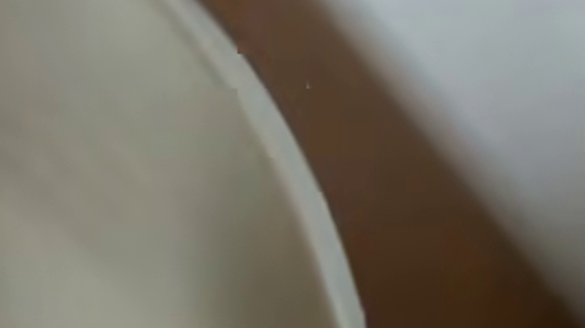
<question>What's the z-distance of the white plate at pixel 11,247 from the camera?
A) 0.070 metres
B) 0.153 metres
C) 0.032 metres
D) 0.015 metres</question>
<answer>B</answer>
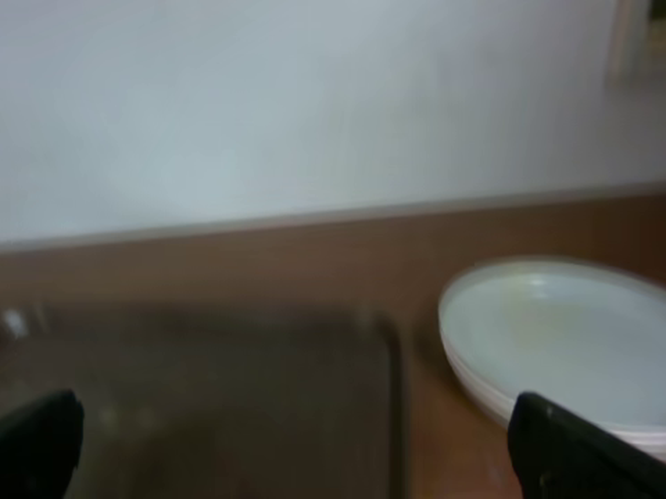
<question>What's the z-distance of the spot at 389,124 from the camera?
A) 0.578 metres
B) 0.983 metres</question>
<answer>A</answer>
